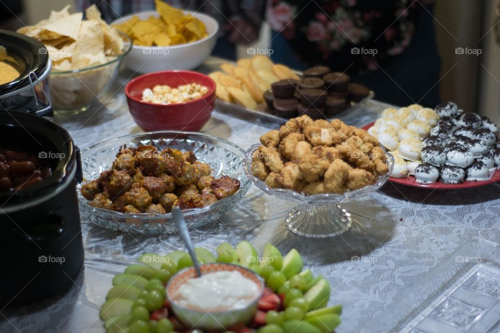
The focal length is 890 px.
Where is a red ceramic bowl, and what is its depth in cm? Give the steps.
Pixel: (171, 111)
Opposite edges: (127, 102), (214, 102)
Apparent span = 214 - 127 = 87 px
Real span: about 16.7 cm
Depth = focal length * real span / apparent span = 890 * 16.7 / 87 = 170.8 cm
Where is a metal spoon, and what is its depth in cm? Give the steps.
Pixel: (185, 237)
Opposite edges: (174, 207), (200, 277)
Apparent span = sqrt((200 - 174)^2 + (277 - 207)^2) = 75 px
Real span: about 10.6 cm
Depth = focal length * real span / apparent span = 890 * 10.6 / 75 = 125.8 cm
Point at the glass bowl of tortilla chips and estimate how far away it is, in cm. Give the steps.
Pixel: (80, 57)
Opposite edges: (69, 6), (86, 108)
Apparent span = sqrt((86 - 69)^2 + (108 - 6)^2) = 103 px
Real span: about 20.8 cm
Depth = focal length * real span / apparent span = 890 * 20.8 / 103 = 179.7 cm
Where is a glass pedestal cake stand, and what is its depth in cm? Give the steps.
Pixel: (317, 205)
Opposite edges: (246, 175), (376, 189)
Apparent span = sqrt((376 - 246)^2 + (189 - 175)^2) = 131 px
Real span: about 20.8 cm
Depth = focal length * real span / apparent span = 890 * 20.8 / 131 = 141.3 cm
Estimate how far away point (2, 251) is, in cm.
120.6
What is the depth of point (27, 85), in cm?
142.1
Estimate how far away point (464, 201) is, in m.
1.477
